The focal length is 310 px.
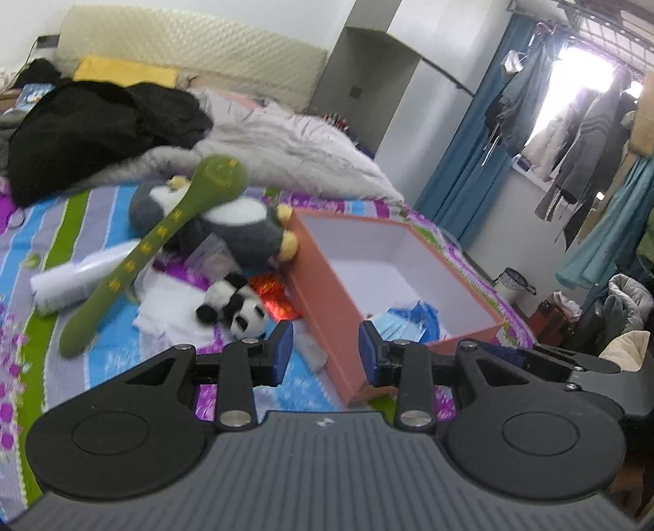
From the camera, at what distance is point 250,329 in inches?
15.80

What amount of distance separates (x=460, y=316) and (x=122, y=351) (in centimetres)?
59.4

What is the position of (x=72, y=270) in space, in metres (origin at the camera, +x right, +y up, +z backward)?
(-0.357, -0.019, -0.318)

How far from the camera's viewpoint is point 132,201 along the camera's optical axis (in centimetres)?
46.1

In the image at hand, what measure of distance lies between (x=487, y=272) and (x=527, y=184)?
2.693 feet

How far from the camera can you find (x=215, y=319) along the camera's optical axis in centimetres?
41.7

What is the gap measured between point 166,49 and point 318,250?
5.791ft

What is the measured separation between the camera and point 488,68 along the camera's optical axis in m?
1.94

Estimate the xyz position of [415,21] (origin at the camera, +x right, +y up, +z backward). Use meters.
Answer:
(0.564, 1.492, -1.442)

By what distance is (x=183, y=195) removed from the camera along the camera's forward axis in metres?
0.47

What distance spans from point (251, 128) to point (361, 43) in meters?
1.48

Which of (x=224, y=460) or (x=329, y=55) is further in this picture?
(x=329, y=55)

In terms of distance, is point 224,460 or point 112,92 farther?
point 112,92

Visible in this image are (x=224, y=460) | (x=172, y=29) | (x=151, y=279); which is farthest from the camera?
(x=172, y=29)

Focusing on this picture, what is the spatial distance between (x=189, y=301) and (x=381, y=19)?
6.363 ft

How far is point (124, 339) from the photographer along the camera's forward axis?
332mm

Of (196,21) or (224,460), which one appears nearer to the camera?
(224,460)

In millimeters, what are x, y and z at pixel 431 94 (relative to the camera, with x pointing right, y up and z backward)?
(777, 1200, -1935)

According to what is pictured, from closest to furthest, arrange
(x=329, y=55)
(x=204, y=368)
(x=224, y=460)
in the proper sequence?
(x=224, y=460) → (x=204, y=368) → (x=329, y=55)

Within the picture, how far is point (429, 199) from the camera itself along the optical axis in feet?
8.55

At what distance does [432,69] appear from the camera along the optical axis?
1.78 metres

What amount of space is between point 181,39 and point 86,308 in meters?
1.80

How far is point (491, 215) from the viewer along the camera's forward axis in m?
2.28
